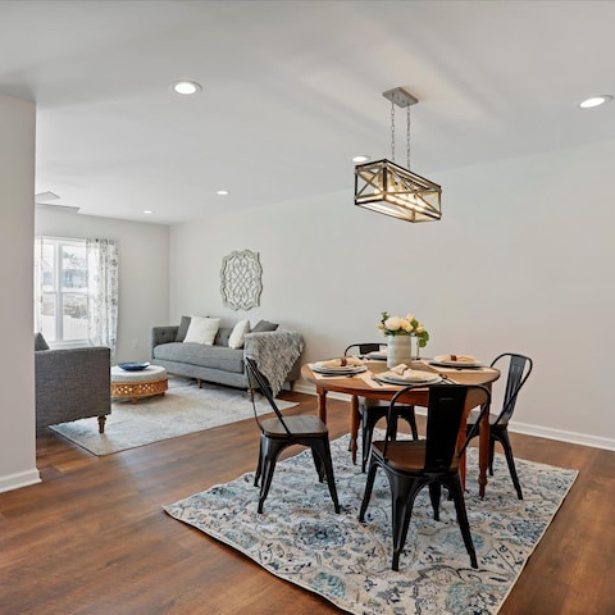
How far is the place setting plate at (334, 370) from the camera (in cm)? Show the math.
Edges: (310, 368), (366, 370)
Real size: about 34.4 cm
Size in the image = sqrt((366 - 310)^2 + (370 - 368)^2) = 56 px
Focal length: about 450 px
Depth = focal length * real size / size in the image = 450 * 34.4 / 56 = 276.4 cm
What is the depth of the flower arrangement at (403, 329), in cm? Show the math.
Edges: (380, 320), (429, 336)
Real size: about 34.1 cm
Size in the image = sqrt((429 - 380)^2 + (336 - 320)^2) = 52 px
Depth = focal length * real size / size in the image = 450 * 34.1 / 52 = 295.1 cm
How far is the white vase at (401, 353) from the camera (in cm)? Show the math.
Edges: (396, 335), (396, 366)
Real size: about 20.8 cm
Size in the image = 366 - 335 = 31 px
Depth = focal length * real size / size in the image = 450 * 20.8 / 31 = 301.9 cm
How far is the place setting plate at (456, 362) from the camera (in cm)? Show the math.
Edges: (429, 360), (484, 366)
Real size: about 37.4 cm
Size in the image = sqrt((484 - 429)^2 + (366 - 360)^2) = 55 px
Depth = focal length * real size / size in the image = 450 * 37.4 / 55 = 306.0 cm
